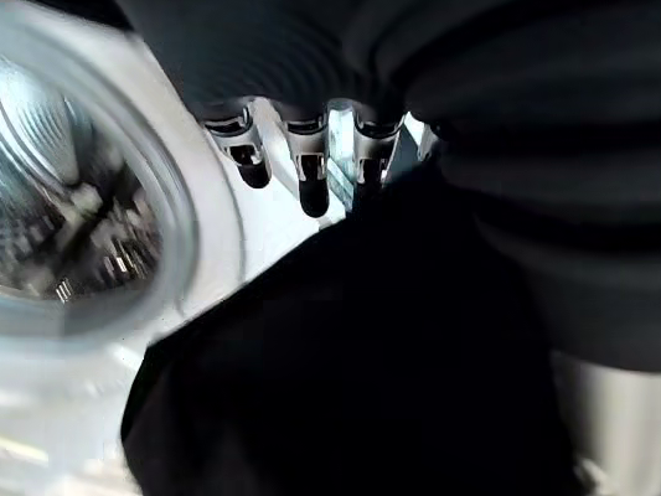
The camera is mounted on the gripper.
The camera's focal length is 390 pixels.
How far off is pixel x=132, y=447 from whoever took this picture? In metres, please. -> 0.123
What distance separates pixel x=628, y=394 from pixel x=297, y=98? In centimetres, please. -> 9.2
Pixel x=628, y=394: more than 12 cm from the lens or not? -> No.
